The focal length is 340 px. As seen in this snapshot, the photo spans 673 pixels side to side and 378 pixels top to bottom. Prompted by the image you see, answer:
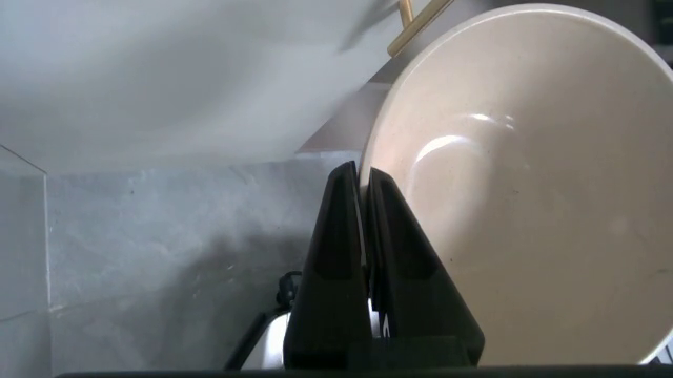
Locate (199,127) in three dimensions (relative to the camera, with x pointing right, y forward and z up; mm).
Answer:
(-164, 416, 78)

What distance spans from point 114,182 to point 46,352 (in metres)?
0.31

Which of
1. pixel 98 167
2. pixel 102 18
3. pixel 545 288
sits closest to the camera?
pixel 545 288

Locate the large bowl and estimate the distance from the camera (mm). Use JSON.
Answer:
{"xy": [526, 210], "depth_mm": 162}

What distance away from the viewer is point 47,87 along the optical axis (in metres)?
0.27

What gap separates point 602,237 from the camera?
0.15 m

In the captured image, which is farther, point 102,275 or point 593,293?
point 102,275

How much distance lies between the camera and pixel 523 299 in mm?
152

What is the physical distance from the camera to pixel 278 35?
260 millimetres

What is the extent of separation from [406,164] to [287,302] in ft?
1.59

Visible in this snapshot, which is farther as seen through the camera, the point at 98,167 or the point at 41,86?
the point at 98,167

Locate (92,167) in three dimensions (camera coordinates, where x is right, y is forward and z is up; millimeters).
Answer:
(-343, 482, 34)

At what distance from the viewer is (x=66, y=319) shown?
0.58 meters

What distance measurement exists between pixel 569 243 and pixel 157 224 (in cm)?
68.7

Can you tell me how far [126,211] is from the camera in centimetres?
64.8

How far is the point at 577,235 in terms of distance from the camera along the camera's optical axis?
5.99 inches

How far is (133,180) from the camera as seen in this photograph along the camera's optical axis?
0.66 m

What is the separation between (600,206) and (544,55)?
0.234 ft
